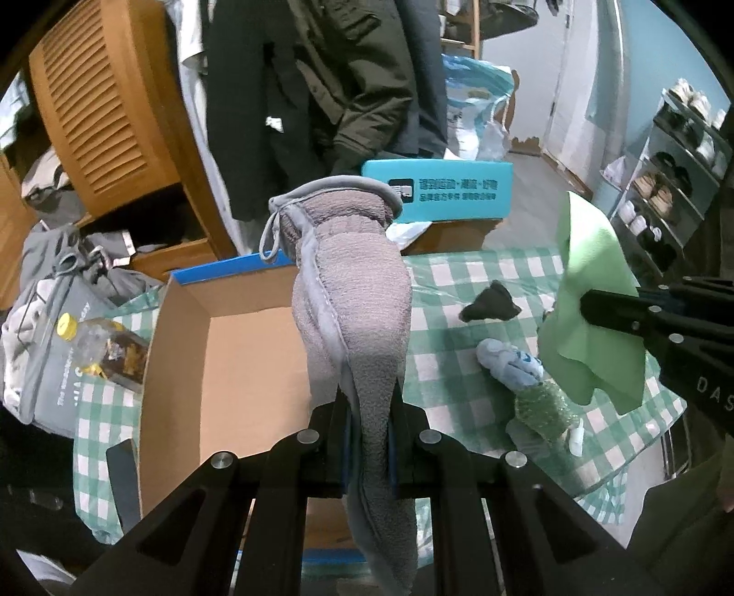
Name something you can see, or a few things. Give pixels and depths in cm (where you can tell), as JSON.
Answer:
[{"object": "grey fleece mitten", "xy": [353, 293], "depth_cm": 11.1}, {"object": "yellow cap", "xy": [67, 327]}, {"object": "open cardboard box", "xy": [239, 366], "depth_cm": 34.9}, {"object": "green-and-white checked cloth", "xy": [477, 271], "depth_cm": 41.7}, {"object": "crumpled black sock", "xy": [491, 304], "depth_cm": 35.7}]

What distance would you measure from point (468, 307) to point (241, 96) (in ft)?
1.78

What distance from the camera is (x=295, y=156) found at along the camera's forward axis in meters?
0.50

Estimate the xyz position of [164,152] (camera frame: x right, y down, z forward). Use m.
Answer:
(-0.475, -0.369, 0.461)

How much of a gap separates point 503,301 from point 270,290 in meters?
0.32

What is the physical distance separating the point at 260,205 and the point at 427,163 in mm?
349

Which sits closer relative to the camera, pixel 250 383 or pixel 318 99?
pixel 250 383

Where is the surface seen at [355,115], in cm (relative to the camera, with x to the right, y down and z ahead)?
(-1.9, -37.0, 44.7)

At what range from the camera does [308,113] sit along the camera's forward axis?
1.457 ft

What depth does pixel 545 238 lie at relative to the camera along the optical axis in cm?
100.8

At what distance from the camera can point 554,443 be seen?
0.27 metres

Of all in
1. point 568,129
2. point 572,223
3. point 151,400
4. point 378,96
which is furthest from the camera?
point 568,129

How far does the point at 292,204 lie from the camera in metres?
0.13

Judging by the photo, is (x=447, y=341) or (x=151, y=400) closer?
(x=151, y=400)

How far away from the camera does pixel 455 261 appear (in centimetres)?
42.2

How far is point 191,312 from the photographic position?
0.34 metres

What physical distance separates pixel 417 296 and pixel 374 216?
0.889ft

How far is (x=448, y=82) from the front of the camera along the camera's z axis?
43.3cm
